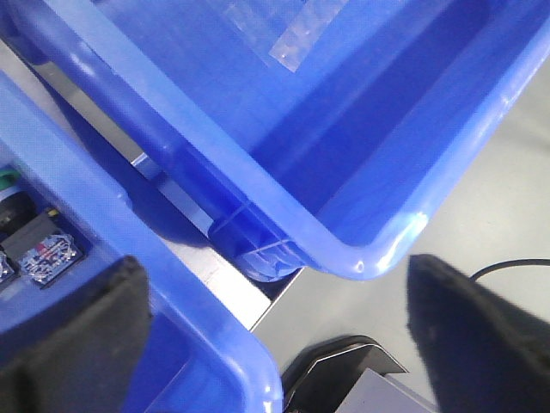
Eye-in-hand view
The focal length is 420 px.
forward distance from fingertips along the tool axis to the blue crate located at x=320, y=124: 285 millimeters
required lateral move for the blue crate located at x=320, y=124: right
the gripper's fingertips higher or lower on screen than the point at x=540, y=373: higher
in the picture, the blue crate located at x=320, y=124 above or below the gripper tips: above
